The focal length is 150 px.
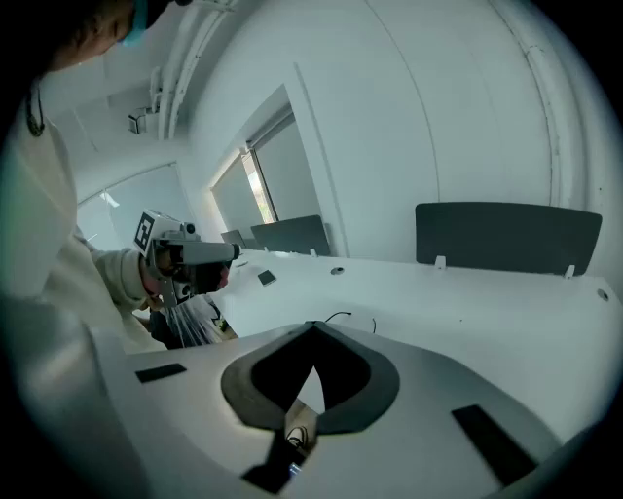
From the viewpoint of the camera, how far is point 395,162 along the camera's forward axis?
50.0cm

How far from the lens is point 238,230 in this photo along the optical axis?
154.6 cm

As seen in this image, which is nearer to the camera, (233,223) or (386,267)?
(386,267)

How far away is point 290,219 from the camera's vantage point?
0.88m

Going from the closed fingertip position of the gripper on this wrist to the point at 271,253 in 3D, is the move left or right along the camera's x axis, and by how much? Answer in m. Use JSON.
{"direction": "left", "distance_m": 0.361}

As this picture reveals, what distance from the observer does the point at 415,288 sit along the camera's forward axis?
0.44 metres

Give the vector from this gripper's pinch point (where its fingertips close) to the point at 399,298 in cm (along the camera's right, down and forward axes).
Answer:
(28.3, 10.0, 32.0)

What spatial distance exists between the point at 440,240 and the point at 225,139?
68.08 inches

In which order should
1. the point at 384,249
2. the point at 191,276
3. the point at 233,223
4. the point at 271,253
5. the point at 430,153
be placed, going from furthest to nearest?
the point at 233,223 → the point at 271,253 → the point at 384,249 → the point at 430,153 → the point at 191,276

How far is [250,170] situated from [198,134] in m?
1.18

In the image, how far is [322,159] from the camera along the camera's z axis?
656 mm

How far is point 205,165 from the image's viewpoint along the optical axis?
148.5cm

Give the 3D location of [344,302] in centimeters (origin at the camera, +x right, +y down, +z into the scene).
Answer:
(10.2, 17.7, 49.0)

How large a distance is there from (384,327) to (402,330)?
0.156ft

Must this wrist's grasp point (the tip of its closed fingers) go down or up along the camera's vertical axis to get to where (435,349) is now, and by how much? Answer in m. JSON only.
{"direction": "down", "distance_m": 0.174}

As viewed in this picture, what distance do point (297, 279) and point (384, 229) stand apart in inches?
19.38

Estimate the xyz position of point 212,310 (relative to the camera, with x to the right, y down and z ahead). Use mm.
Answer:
(-584, 336, 708)

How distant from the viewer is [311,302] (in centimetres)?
53.6

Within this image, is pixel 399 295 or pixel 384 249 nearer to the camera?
pixel 399 295

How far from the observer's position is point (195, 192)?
186.3cm

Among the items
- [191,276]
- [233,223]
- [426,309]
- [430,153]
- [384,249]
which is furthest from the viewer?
[233,223]

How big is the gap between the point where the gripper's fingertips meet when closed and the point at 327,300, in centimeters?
43.8

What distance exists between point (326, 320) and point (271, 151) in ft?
4.23

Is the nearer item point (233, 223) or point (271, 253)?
point (271, 253)

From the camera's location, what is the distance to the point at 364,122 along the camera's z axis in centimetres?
48.4

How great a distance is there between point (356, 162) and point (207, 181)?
2252 millimetres

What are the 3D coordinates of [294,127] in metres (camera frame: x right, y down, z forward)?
(-0.142, -0.871, 0.839)
